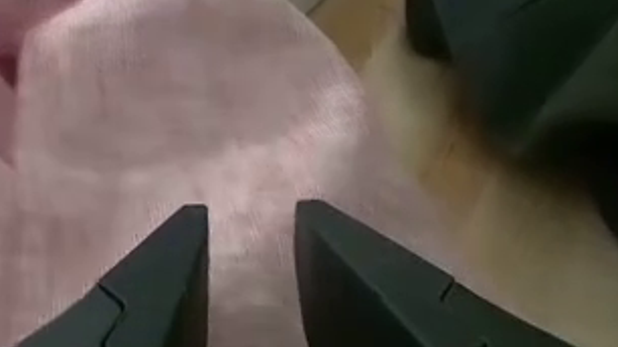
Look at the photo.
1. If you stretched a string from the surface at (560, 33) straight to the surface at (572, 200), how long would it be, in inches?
3
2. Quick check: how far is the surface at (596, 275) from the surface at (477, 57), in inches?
5
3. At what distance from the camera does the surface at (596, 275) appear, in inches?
13
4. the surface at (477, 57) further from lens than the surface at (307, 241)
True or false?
True.
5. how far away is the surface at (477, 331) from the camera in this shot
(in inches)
3
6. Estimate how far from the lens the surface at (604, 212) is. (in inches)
14
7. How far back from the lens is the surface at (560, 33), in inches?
14
